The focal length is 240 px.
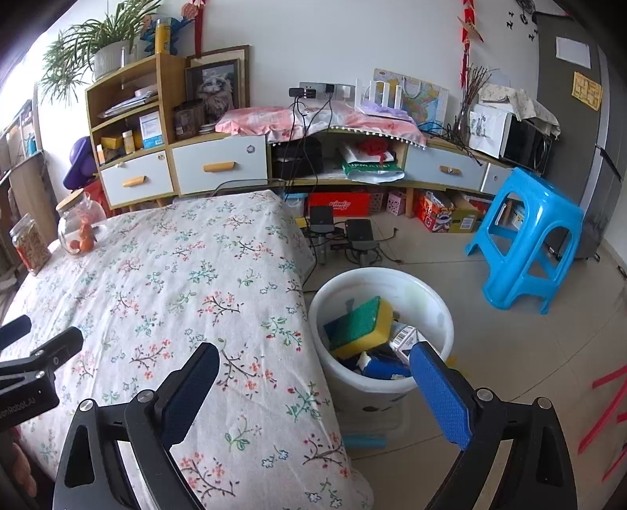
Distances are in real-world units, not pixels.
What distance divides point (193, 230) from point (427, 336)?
1.447 feet

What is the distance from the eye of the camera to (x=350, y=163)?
949 millimetres

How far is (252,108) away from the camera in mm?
896

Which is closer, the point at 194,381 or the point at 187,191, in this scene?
the point at 194,381

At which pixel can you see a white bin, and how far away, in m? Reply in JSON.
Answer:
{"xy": [430, 289], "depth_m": 0.317}

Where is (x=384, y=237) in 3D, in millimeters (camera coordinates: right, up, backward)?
(292, 73, -986)

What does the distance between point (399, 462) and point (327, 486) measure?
1.223 ft

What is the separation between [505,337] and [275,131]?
3.456 ft

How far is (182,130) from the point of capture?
2.549 ft

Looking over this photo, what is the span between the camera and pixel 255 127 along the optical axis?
78.5cm

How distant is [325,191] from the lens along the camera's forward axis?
104.4 cm

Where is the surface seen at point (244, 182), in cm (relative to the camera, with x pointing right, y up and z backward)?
(-26.4, 27.9, -88.3)

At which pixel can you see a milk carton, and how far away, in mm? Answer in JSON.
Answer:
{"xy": [405, 339], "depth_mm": 244}

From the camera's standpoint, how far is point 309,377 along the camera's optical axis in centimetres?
21.0

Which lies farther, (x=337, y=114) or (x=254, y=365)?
(x=337, y=114)

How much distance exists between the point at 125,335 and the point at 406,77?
137.6 centimetres

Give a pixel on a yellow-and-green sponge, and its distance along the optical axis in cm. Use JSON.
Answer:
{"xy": [361, 325], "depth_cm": 28.7}

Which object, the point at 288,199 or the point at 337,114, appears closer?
the point at 337,114

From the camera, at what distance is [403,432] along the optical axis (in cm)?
31.0

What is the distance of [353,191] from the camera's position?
3.463 ft

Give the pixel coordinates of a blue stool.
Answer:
[527,236]
